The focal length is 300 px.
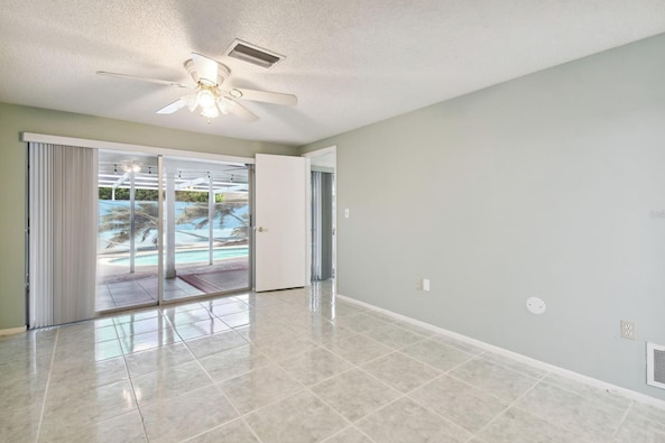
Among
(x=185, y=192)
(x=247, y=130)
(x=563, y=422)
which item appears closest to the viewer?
(x=563, y=422)

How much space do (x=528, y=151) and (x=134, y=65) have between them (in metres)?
3.18

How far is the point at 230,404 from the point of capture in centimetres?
195

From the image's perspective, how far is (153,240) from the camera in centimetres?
457

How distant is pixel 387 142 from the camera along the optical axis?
3.61 m

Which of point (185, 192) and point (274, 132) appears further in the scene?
point (185, 192)

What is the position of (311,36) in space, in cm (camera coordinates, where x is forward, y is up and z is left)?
(188, 119, 14)

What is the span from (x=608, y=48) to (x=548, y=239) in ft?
4.55

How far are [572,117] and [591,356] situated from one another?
175 centimetres

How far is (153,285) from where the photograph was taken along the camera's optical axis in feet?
15.8

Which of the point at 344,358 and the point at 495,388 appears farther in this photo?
the point at 344,358

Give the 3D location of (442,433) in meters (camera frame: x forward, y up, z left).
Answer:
(1.71, -1.19, -0.62)

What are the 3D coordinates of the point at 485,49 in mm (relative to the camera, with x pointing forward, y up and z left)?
(2047, 1197, -1062)

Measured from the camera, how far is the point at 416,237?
131 inches

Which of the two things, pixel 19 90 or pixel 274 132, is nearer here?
pixel 19 90

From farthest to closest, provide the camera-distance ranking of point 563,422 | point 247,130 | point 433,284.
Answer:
point 247,130
point 433,284
point 563,422

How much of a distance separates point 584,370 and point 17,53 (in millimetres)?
4643

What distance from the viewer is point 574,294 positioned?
2238mm

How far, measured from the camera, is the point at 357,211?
4082 mm

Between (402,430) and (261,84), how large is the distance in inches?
108

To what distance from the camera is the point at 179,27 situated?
1762 mm

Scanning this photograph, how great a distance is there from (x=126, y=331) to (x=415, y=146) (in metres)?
3.68

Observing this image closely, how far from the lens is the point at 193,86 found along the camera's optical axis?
2.39 m
